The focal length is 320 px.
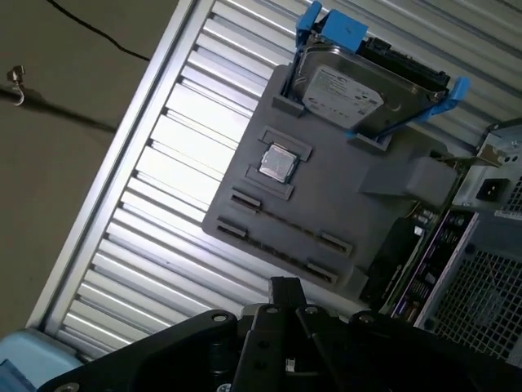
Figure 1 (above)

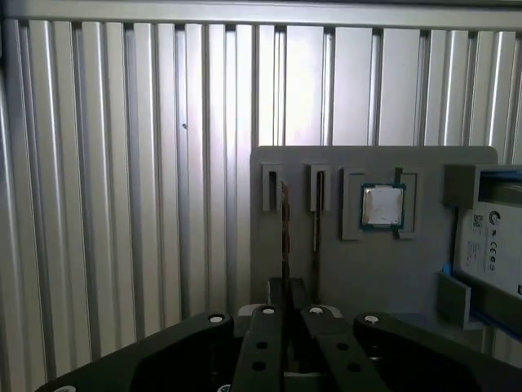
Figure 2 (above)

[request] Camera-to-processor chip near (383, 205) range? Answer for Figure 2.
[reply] 25.3 cm
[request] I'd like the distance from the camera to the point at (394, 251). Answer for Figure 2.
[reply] 26.9 cm
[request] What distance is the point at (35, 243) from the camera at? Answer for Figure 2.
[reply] 26.9 cm
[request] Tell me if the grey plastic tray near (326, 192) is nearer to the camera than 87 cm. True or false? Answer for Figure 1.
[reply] true
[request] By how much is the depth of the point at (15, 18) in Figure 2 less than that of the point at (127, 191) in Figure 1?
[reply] 12.1 cm
